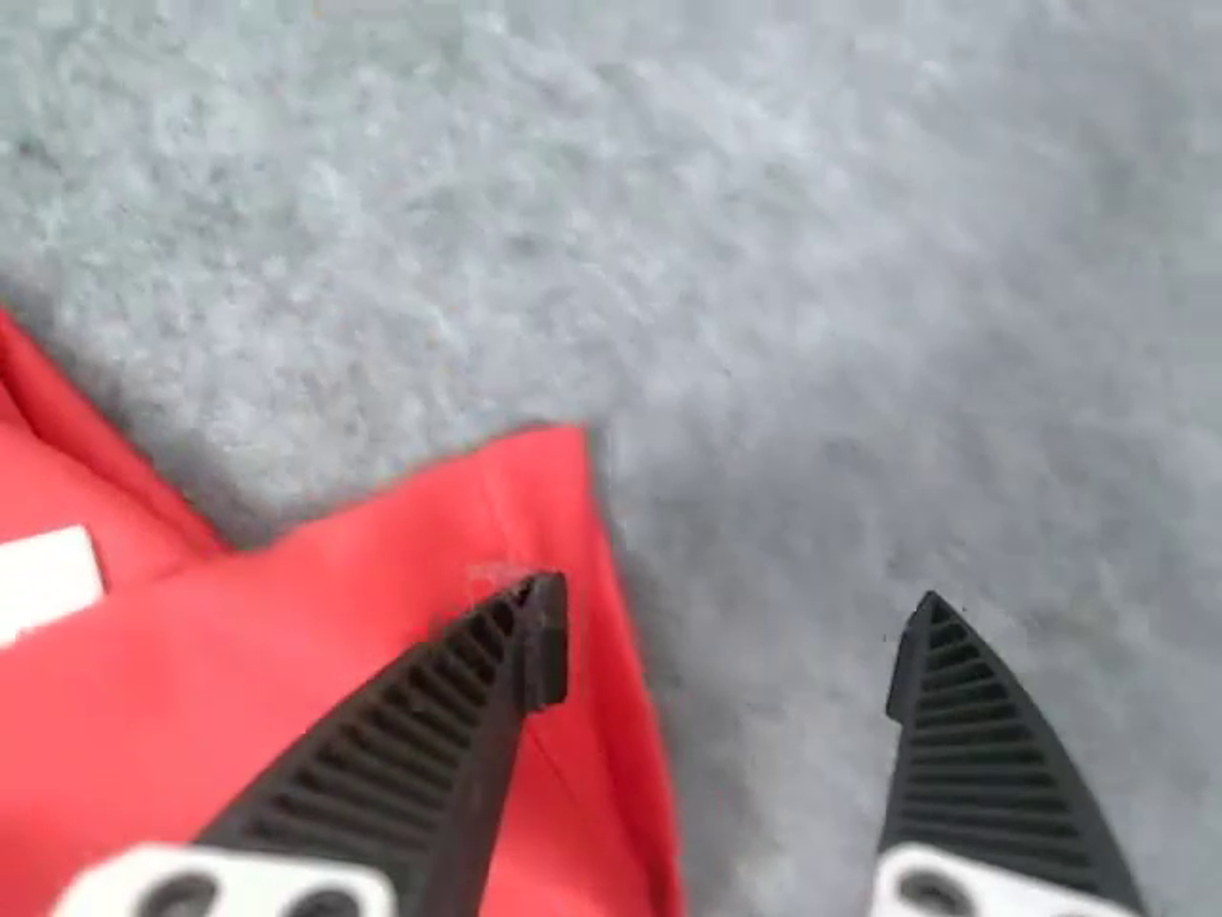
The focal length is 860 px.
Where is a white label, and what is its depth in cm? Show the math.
Pixel: (48, 572)
Edge pixels: (32, 538), (53, 620)
Size in pixels = √((53 - 32)² + (620 - 538)²) = 85 px
Physical size ≈ 1.3 cm
Depth = focal length · physical size / size in pixels = 860 · 1.3 / 85 = 13.2 cm
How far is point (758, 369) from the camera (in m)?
0.14
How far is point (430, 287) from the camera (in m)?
0.14
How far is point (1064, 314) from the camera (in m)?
0.14
